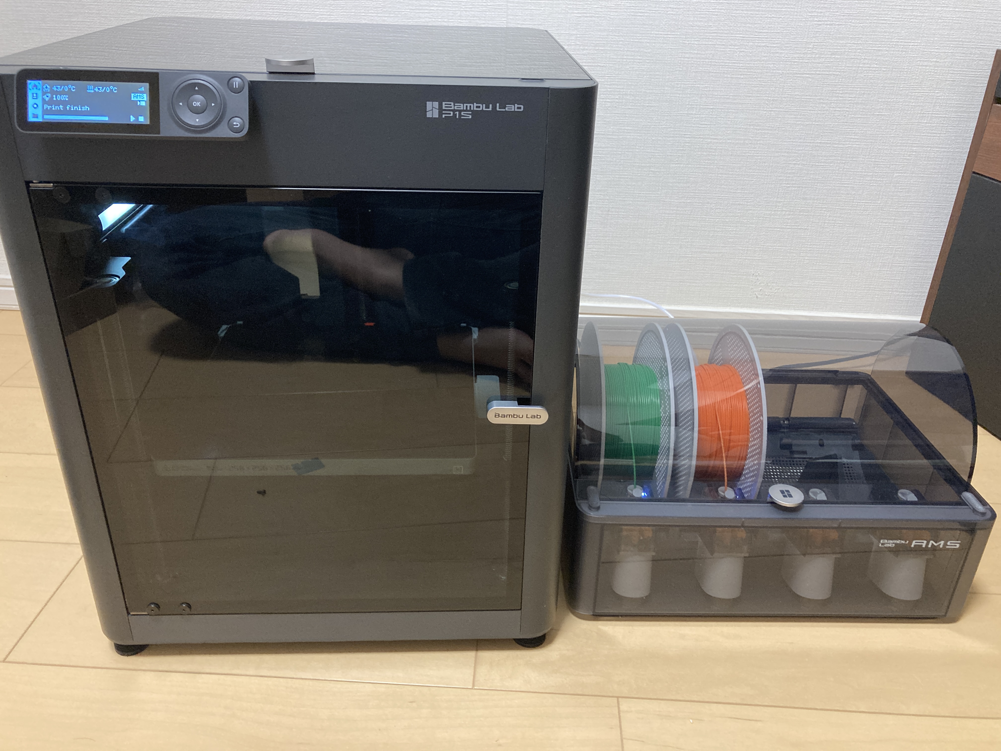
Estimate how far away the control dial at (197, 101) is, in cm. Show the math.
Opposite edges: (171, 104), (222, 104)
True size ≈ 3.0 cm
Size in the image = 222 − 171 = 51 px
Focal length ≈ 810 px
Distance = focal length × true size ÷ size in the image = 810 × 3.0 ÷ 51 = 47.6 cm
